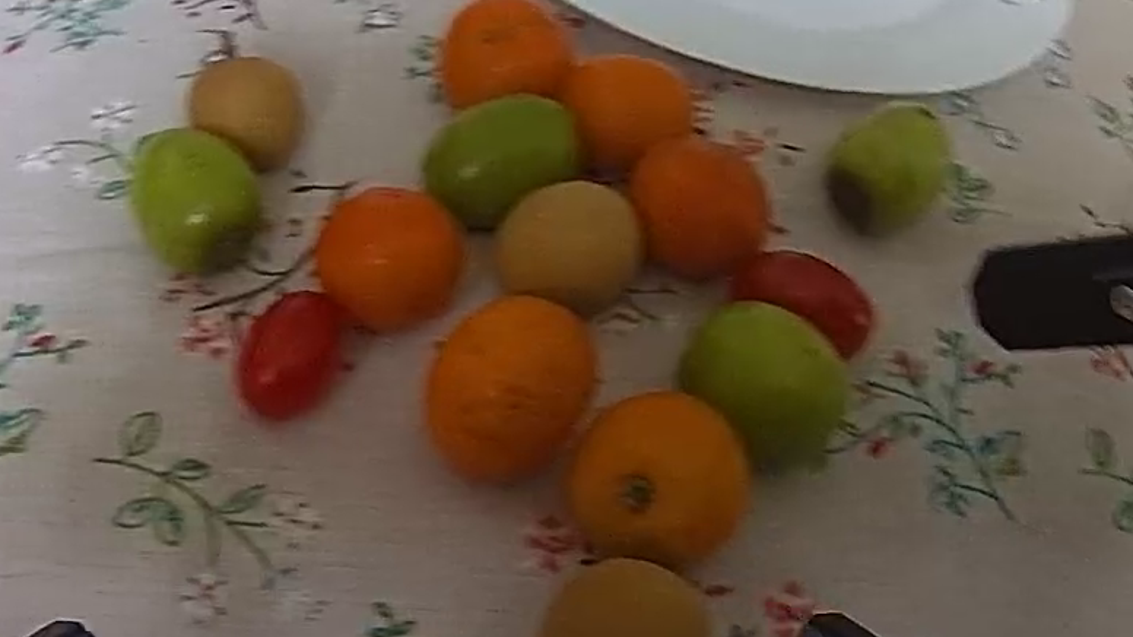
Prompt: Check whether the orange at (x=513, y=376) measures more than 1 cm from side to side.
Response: Yes

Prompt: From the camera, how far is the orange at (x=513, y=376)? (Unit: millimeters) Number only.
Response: 190

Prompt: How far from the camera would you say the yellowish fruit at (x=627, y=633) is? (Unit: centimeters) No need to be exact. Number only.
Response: 17

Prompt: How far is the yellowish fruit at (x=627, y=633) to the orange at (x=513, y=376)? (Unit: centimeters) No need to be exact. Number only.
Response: 5

